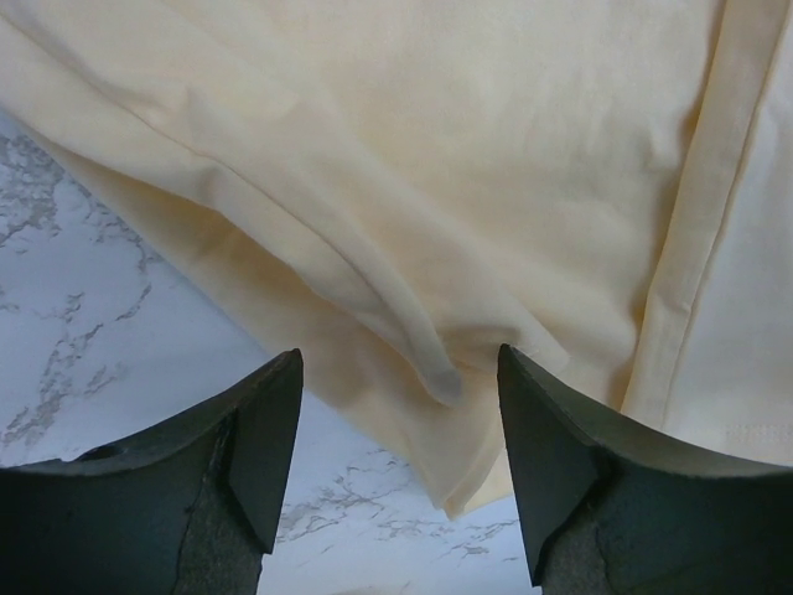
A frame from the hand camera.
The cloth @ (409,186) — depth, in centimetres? 15.5 centimeters
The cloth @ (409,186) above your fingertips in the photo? yes
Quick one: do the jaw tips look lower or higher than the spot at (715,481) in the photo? higher
